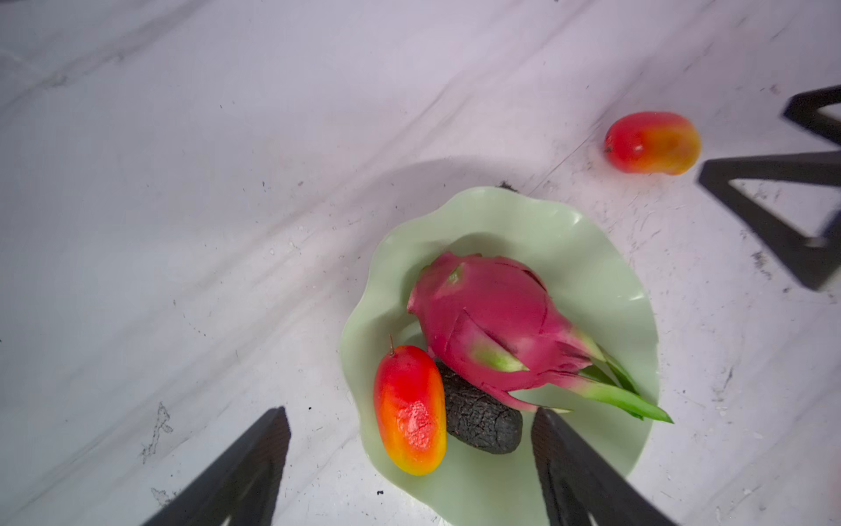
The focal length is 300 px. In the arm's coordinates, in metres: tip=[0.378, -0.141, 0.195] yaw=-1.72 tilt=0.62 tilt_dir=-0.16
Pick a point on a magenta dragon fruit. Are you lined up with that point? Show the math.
Magenta dragon fruit: pixel (492, 328)
Going straight down, the gripper lands at: (410, 371)
Gap right in the image ≈ 0.052 m
Gap up in the image ≈ 0.025 m
Image right, in the arm's axes = (cos(yaw), sin(yaw)) = (cos(-1.72), sin(-1.72)) = (-0.149, -0.989)
Image up, in the arm's axes = (-sin(yaw), cos(yaw)) = (0.989, -0.149)
Move = gap right · image right + gap up · image up = 0.052 · (-0.149, -0.989) + 0.025 · (0.989, -0.149) = (0.017, -0.055) m
New position = tip + move = (0.378, -0.141) + (0.017, -0.055) = (0.395, -0.196) m
Distance to move = √(0.017² + (-0.055)²) = 0.058 m
Lined up (within 0.02 m)? 0.058 ≥ 0.02, so no
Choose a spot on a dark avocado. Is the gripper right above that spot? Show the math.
Dark avocado: pixel (478, 419)
Going straight down, the gripper lands at: (410, 371)
Gap right in the image ≈ 0.050 m
Gap up in the image ≈ -0.038 m
Image right, in the arm's axes = (cos(yaw), sin(yaw)) = (cos(-1.72), sin(-1.72)) = (-0.149, -0.989)
Image up, in the arm's axes = (-sin(yaw), cos(yaw)) = (0.989, -0.149)
Move = gap right · image right + gap up · image up = 0.050 · (-0.149, -0.989) + (-0.038) · (0.989, -0.149) = (-0.045, -0.044) m
New position = tip + move = (0.378, -0.141) + (-0.045, -0.044) = (0.333, -0.185) m
Distance to move = √((-0.045)² + (-0.044)²) = 0.063 m
Lined up (within 0.02 m)? 0.063 ≥ 0.02, so no
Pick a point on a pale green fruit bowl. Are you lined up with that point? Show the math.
Pale green fruit bowl: pixel (591, 282)
Going straight down, the gripper lands at: (410, 371)
Gap right in the image ≈ 0.144 m
Gap up in the image ≈ 0.054 m
Image right, in the arm's axes = (cos(yaw), sin(yaw)) = (cos(-1.72), sin(-1.72)) = (-0.149, -0.989)
Image up, in the arm's axes = (-sin(yaw), cos(yaw)) = (0.989, -0.149)
Move = gap right · image right + gap up · image up = 0.144 · (-0.149, -0.989) + 0.054 · (0.989, -0.149) = (0.032, -0.150) m
New position = tip + move = (0.378, -0.141) + (0.032, -0.150) = (0.410, -0.291) m
Distance to move = √(0.032² + (-0.150)²) = 0.153 m
Lined up (within 0.02 m)? 0.153 ≥ 0.02, so no
